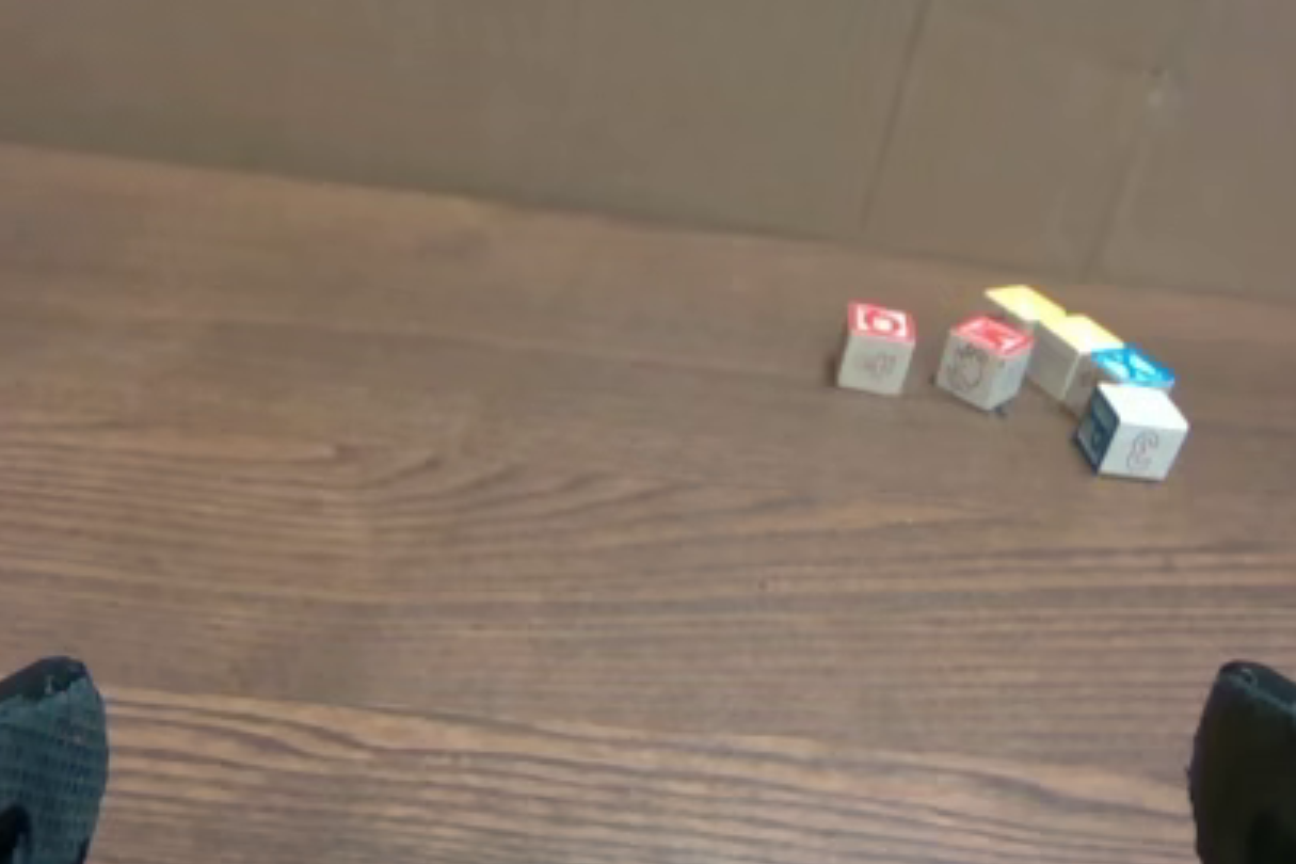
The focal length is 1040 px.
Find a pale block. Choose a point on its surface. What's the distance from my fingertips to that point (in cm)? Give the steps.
Where the fingertips would meet: pixel (622, 719), depth ≈ 9.5 cm
Pale block: pixel (1131, 427), depth ≈ 43.5 cm
Ahead = object depth - fingertip depth = 43.5 - 9.5 = 34.0 cm
Right of the fingertips ≈ 21.0 cm
Down from the fingertips ≈ -0.2 cm
Straight-line distance = sqrt(ahead^2 + right^2 + down^2) = sqrt(34.0^2 + 21.0^2 + (-0.2)^2) = 40.0 cm
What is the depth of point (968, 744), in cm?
31.1
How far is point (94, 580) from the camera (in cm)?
31.8
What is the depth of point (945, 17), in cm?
56.5
